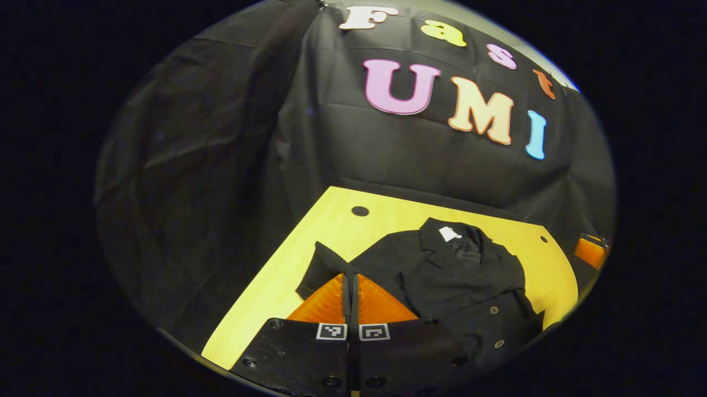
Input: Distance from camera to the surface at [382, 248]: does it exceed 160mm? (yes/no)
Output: Yes.
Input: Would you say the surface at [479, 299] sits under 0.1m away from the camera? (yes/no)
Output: No.
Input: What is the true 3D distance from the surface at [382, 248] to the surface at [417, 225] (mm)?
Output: 160mm.
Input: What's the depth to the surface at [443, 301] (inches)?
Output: 8.5in.
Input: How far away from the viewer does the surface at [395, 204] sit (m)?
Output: 0.544m.
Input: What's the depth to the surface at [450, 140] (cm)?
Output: 59.3cm.
